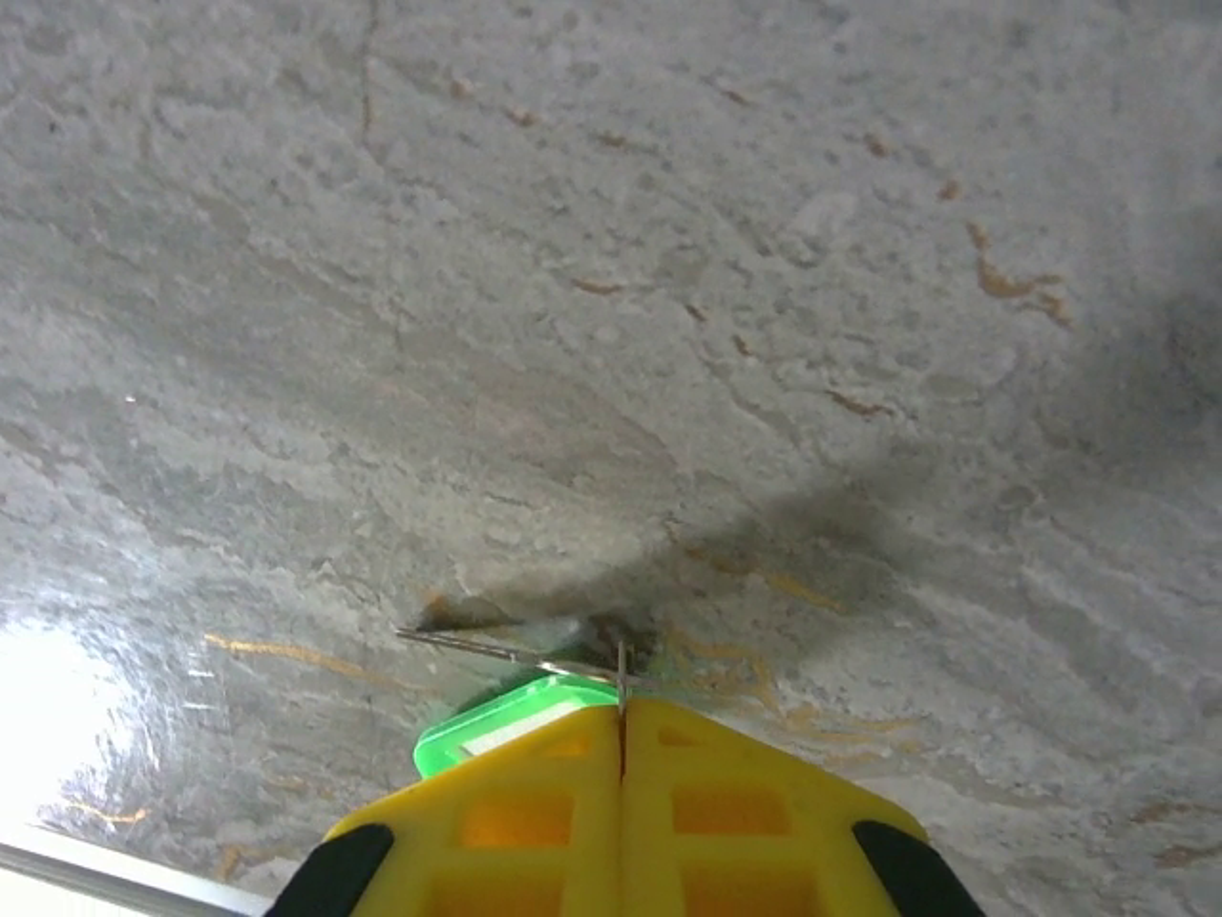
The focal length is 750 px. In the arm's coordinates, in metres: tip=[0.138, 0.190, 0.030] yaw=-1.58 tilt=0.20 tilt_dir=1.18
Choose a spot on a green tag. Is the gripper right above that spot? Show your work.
Green tag: pixel (495, 725)
Where the gripper would land: (644, 650)
Offset right in the picture ~ -0.024 m
Offset up in the picture ~ -0.015 m
Picture right, in the arm's axes = (cos(yaw), sin(yaw)) = (cos(-1.58), sin(-1.58)) = (-0.009, -1.000)
Picture up, in the arm's axes = (-sin(yaw), cos(yaw)) = (1.000, -0.009)
Move = offset right * picture right + offset up * picture up = -0.024 * (-0.009, -1.000) + (-0.015) * (1.000, -0.009) = (-0.015, 0.024) m
New position = tip + move = (0.138, 0.190) + (-0.015, 0.024) = (0.123, 0.214) m
Length of the move = sqrt((-0.015)**2 + 0.024**2) = 0.028 m
Lined up (within 0.02 m)? 0.028 >= 0.02, so no
